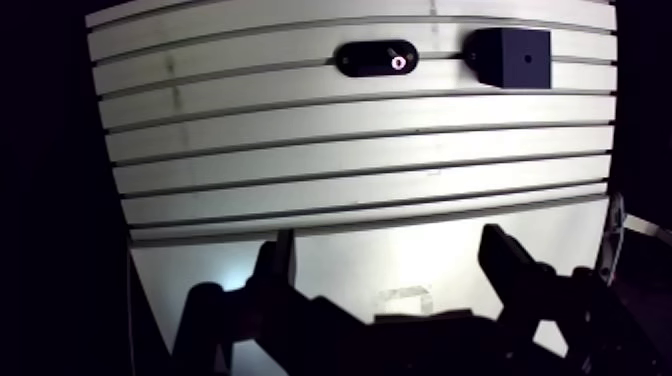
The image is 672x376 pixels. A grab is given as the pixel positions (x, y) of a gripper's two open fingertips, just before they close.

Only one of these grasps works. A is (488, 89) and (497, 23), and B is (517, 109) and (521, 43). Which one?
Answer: A

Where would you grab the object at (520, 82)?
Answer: [[507, 22], [509, 91]]

